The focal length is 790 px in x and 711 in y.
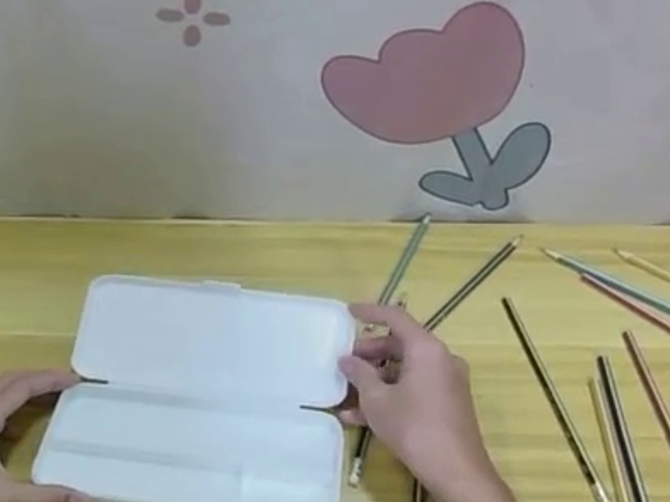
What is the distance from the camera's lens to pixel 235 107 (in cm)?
60.3

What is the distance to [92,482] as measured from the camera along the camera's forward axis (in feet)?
1.681

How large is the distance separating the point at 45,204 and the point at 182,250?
0.420 ft

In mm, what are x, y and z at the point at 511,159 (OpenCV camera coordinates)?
(146, -86, 678)

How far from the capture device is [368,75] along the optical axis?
1.923 ft

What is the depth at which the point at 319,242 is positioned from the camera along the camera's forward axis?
69.8cm

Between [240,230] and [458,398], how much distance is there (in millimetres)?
278

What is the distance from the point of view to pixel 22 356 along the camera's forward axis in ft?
1.910

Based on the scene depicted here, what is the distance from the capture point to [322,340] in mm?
584

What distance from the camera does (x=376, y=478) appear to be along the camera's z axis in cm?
54.9

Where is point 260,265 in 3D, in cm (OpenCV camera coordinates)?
(-6.4, 1.3, 67.0)

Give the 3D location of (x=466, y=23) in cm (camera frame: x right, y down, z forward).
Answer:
(9.2, -17.8, 56.2)

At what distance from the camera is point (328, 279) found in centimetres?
66.0

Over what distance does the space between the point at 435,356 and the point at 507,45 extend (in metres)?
0.255

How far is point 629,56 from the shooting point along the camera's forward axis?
0.599 meters

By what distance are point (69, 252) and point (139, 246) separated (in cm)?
6.0
